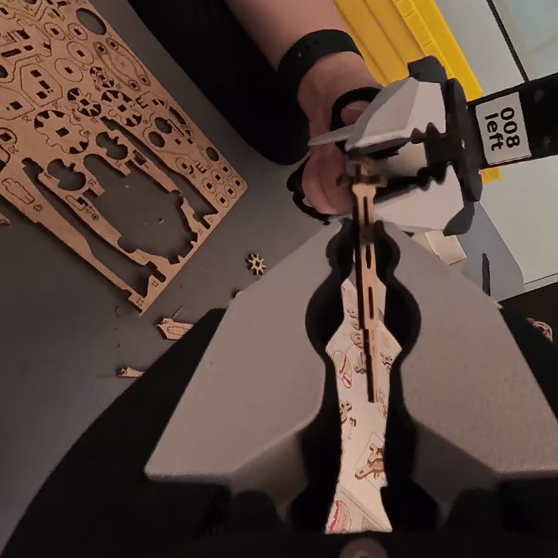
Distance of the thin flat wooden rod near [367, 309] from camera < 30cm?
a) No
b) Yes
b
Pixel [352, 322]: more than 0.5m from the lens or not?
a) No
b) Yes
a
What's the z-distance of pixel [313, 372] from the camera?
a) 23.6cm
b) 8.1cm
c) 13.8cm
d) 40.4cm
b
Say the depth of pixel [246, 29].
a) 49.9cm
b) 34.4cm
b
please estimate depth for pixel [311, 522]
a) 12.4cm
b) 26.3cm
b
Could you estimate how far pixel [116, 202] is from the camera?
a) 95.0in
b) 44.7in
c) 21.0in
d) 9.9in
d
